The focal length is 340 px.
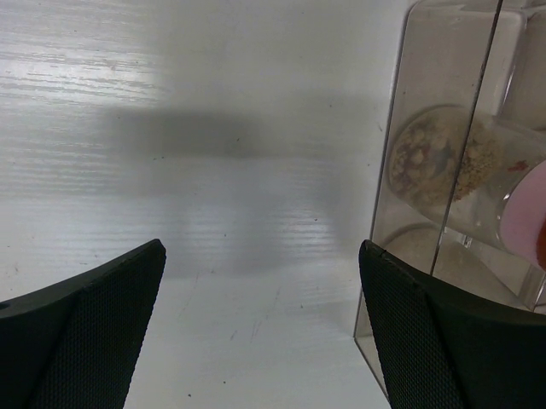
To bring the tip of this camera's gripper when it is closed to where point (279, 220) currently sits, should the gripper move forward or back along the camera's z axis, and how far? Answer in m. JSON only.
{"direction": "forward", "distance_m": 0.048}

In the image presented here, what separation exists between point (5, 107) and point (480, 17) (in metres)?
0.238

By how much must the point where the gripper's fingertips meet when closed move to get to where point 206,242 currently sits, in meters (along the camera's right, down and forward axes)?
(-0.032, 0.003, 0.042)

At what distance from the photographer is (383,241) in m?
0.224

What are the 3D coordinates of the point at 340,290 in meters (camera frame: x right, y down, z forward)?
(0.047, 0.057, 0.231)

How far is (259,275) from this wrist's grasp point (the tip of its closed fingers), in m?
0.066

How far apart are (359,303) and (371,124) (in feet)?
0.419

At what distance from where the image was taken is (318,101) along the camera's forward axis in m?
0.176

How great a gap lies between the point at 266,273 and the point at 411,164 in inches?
4.31

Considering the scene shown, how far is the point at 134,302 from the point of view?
0.117 metres

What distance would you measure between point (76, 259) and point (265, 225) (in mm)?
103

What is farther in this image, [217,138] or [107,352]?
[217,138]

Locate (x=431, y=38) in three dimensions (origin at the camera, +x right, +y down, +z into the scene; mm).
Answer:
(85, -90, 177)

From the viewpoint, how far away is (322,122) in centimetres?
18.1

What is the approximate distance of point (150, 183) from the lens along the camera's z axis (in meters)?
0.170

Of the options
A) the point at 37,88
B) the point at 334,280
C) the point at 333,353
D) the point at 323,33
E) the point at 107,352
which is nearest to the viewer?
the point at 107,352

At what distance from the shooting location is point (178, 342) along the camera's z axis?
214 mm

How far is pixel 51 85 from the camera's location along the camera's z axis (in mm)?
143

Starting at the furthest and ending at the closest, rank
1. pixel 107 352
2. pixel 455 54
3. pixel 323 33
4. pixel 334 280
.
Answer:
pixel 334 280 → pixel 455 54 → pixel 323 33 → pixel 107 352

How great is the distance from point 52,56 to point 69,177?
5.3 cm

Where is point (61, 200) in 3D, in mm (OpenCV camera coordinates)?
(-103, -3, 162)

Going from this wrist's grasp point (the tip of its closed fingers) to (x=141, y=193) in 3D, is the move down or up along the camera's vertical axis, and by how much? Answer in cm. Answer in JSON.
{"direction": "up", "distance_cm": 2.4}

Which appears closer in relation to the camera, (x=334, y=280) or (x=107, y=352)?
(x=107, y=352)

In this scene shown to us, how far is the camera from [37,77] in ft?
0.461

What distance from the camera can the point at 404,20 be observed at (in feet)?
0.558

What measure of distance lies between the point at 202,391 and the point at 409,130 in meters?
0.222

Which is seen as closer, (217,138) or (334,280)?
(217,138)
